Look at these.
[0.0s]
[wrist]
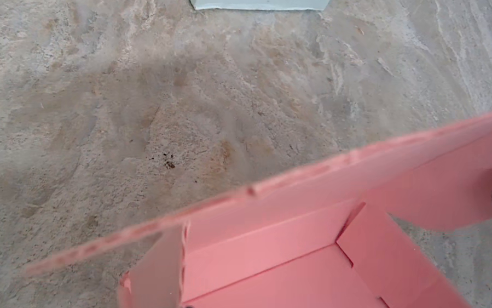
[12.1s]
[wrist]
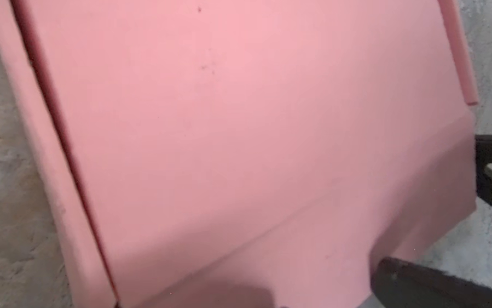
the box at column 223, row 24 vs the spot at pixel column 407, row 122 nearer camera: the box at column 223, row 24
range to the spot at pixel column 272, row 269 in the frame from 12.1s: 10.5 centimeters
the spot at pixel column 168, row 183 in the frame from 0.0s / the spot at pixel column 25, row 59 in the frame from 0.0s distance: 12.2 centimeters
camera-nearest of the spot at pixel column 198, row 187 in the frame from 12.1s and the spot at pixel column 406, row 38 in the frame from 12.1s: the spot at pixel column 198, row 187 in the frame from 12.1s
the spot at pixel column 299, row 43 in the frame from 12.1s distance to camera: 11.3 centimeters
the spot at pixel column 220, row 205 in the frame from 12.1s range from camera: 9.5 centimeters
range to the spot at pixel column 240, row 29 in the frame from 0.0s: 32.1 centimeters
